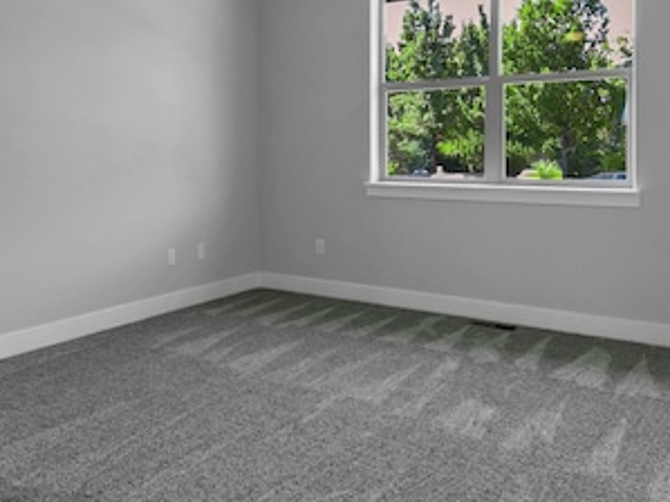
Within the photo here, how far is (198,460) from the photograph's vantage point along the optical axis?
2630 millimetres

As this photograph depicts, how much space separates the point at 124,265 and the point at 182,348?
0.85m

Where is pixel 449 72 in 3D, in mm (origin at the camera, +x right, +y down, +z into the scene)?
(810, -1281, 4757)

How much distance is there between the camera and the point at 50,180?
3.93 m

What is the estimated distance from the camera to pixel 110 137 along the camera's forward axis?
14.0 ft

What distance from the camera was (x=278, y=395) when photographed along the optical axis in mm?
3292

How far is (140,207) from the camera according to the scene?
4.53m

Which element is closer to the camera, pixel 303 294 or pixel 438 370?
pixel 438 370

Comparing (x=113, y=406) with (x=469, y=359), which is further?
(x=469, y=359)

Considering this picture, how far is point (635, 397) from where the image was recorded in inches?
130

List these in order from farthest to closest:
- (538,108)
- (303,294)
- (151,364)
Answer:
(303,294), (538,108), (151,364)

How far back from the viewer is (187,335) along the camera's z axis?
4.24 metres

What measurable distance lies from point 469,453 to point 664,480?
2.18 ft

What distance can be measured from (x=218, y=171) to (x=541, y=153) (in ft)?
7.75

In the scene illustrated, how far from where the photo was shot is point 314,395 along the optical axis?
3.30 m

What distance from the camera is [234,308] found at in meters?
4.91

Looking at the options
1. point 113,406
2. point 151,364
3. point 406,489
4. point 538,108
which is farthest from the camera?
point 538,108

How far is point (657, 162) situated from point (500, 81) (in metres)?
1.11

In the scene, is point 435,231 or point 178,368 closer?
point 178,368

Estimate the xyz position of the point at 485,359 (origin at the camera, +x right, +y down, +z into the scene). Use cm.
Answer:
(81, 57, 382)

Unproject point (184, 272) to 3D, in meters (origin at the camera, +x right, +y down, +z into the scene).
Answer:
(-1.10, 0.14, 4.95)

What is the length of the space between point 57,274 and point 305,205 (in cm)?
201

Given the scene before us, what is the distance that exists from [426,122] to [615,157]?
130cm
